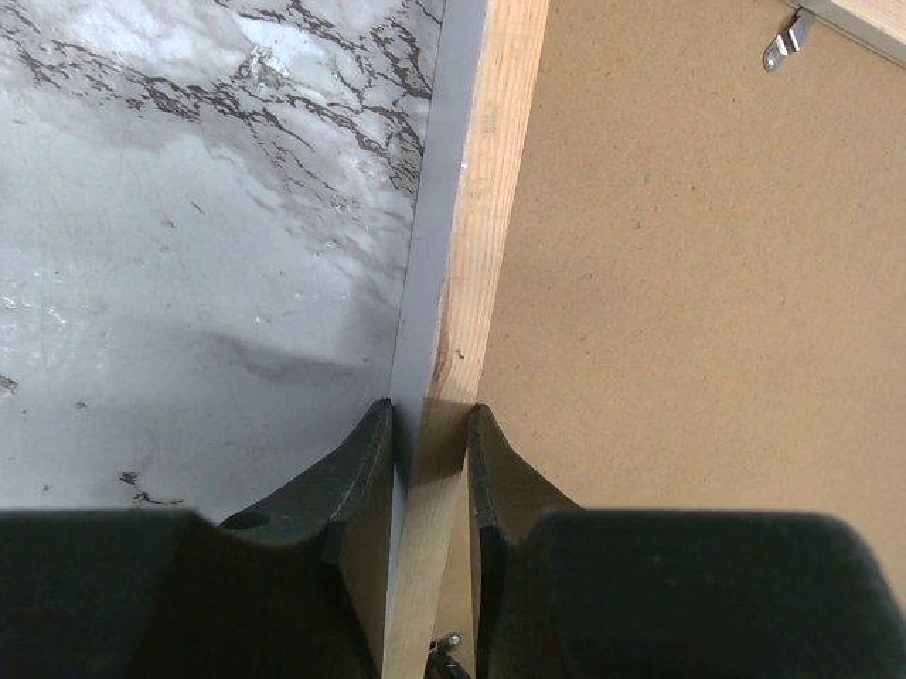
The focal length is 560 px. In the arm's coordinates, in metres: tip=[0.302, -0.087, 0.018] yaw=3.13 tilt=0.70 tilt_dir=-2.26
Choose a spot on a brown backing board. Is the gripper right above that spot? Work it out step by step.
Brown backing board: pixel (697, 350)
Going straight down, the gripper lands at: (432, 416)
Gap right in the picture: about 0.108 m
Gap up in the picture: about -0.001 m
Picture right, in the arm's axes = (cos(yaw), sin(yaw)) = (cos(3.13), sin(3.13)) = (-1.000, 0.012)
Picture up, in the arm's axes = (-sin(yaw), cos(yaw)) = (-0.012, -1.000)
Move = gap right * picture right + gap up * picture up = 0.108 * (-1.000, 0.012) + (-0.001) * (-0.012, -1.000) = (-0.108, 0.002) m
New position = tip + move = (0.302, -0.087) + (-0.108, 0.002) = (0.194, -0.085) m
Distance to move = sqrt((-0.108)^2 + 0.002^2) = 0.108 m
Lined up (within 0.02 m)? 0.108 >= 0.02, so no
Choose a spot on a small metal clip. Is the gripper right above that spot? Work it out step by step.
Small metal clip: pixel (787, 43)
Going straight down, the gripper lands at: (432, 416)
Gap right in the picture: about 0.129 m
Gap up in the picture: about 0.101 m
Picture right, in the arm's axes = (cos(yaw), sin(yaw)) = (cos(3.13), sin(3.13)) = (-1.000, 0.012)
Picture up, in the arm's axes = (-sin(yaw), cos(yaw)) = (-0.012, -1.000)
Move = gap right * picture right + gap up * picture up = 0.129 * (-1.000, 0.012) + 0.101 * (-0.012, -1.000) = (-0.130, -0.099) m
New position = tip + move = (0.302, -0.087) + (-0.130, -0.099) = (0.172, -0.186) m
Distance to move = sqrt((-0.130)^2 + (-0.099)^2) = 0.163 m
Lined up (within 0.02 m)? 0.163 >= 0.02, so no
